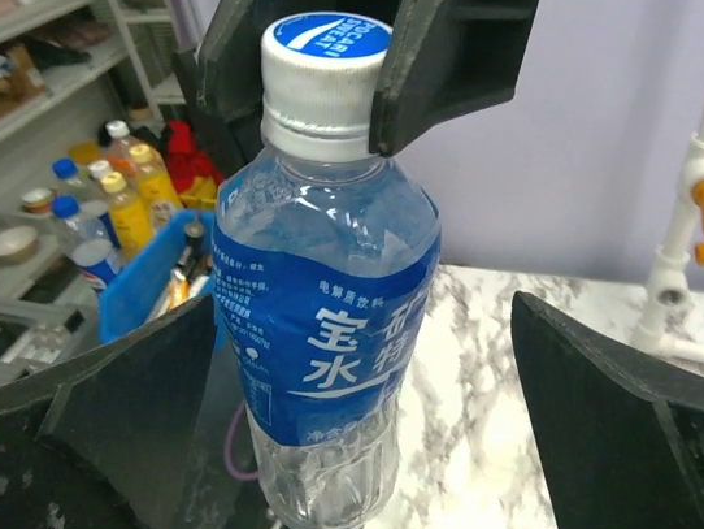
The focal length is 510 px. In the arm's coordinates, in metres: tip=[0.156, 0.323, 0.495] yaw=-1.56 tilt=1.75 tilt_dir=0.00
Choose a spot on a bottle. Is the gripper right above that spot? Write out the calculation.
Bottle: at (327, 239)
Where the gripper would land: (362, 304)
Error right in the image ≈ -0.005 m
Error up in the image ≈ -0.009 m, after correcting for the viewing angle (in raw pixels, the point is above the landing spot)
Image right, in the arm's axes = (cos(yaw), sin(yaw)) = (cos(-1.56), sin(-1.56)) = (0.011, -1.000)
Image up, in the arm's axes = (-sin(yaw), cos(yaw)) = (1.000, 0.011)
Move = error right × image right + error up × image up = -0.005 × (0.011, -1.000) + (-0.009) × (1.000, 0.011) = (-0.009, 0.005) m
Goal = tip + move = (0.156, 0.323) + (-0.009, 0.005) = (0.147, 0.328) m
Length of the move = √((-0.009)² + 0.005²) = 0.010 m
Lined up (within 0.02 m)? 0.010 < 0.02, so yes
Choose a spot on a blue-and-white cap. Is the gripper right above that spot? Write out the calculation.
Blue-and-white cap: at (324, 57)
Where the gripper would land: (362, 304)
Error right in the image ≈ 0.000 m
Error up in the image ≈ -0.005 m, after correcting for the viewing angle (in raw pixels, the point is above the landing spot)
Image right, in the arm's axes = (cos(yaw), sin(yaw)) = (cos(-1.56), sin(-1.56)) = (0.011, -1.000)
Image up, in the arm's axes = (-sin(yaw), cos(yaw)) = (1.000, 0.011)
Move = error right × image right + error up × image up = 0.000 × (0.011, -1.000) + (-0.005) × (1.000, 0.011) = (-0.005, 0.000) m
Goal = tip + move = (0.156, 0.323) + (-0.005, 0.000) = (0.151, 0.323) m
Length of the move = √((-0.005)² + 0.000²) = 0.005 m
Lined up (within 0.02 m)? 0.005 < 0.02, so yes
